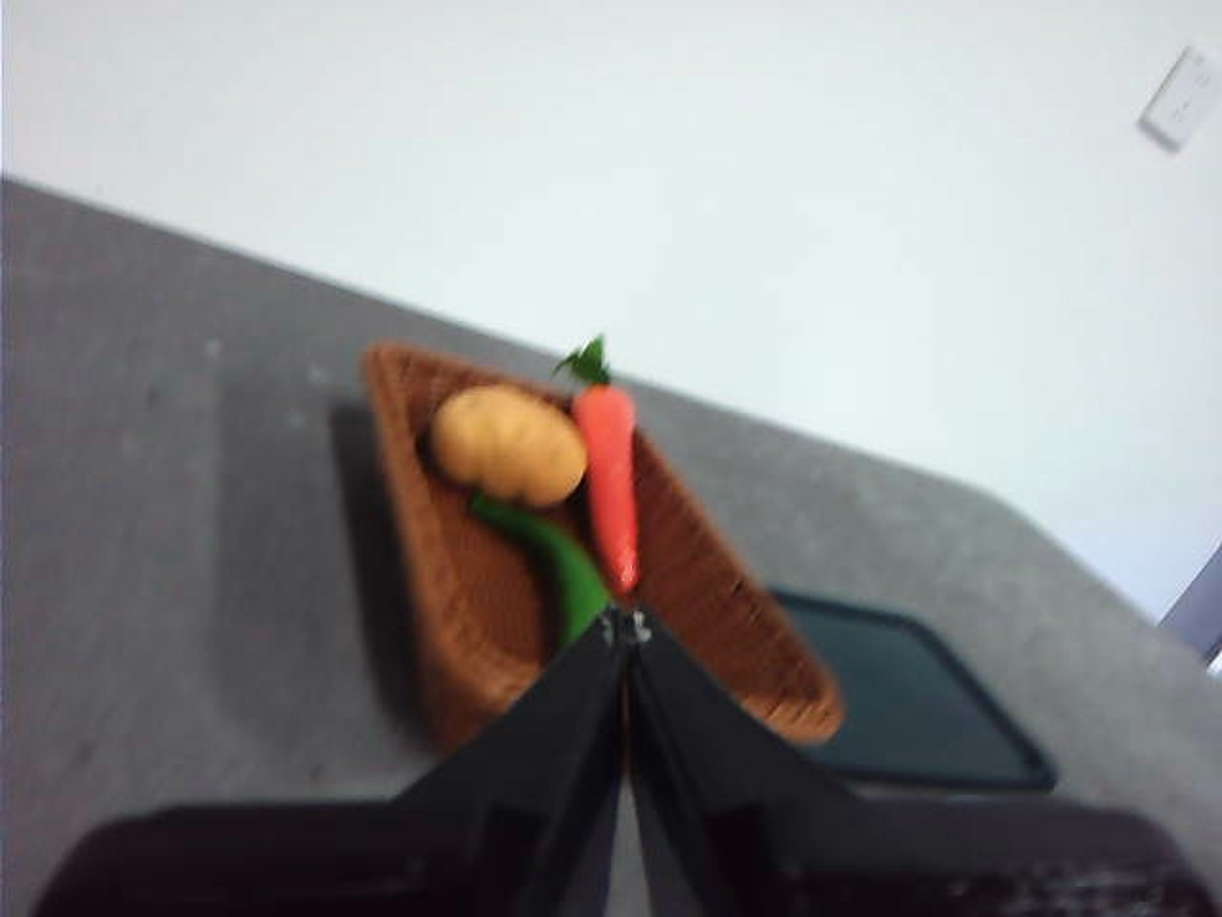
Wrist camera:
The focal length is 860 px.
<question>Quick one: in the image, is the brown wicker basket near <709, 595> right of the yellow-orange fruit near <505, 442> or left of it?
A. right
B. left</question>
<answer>A</answer>
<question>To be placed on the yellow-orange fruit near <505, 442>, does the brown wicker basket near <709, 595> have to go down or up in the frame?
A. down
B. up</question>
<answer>B</answer>
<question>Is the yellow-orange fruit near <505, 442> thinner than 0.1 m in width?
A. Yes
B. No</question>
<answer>A</answer>
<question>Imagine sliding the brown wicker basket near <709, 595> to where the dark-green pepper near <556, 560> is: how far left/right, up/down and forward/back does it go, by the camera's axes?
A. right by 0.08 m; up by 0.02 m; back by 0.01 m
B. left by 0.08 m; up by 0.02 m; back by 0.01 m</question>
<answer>B</answer>
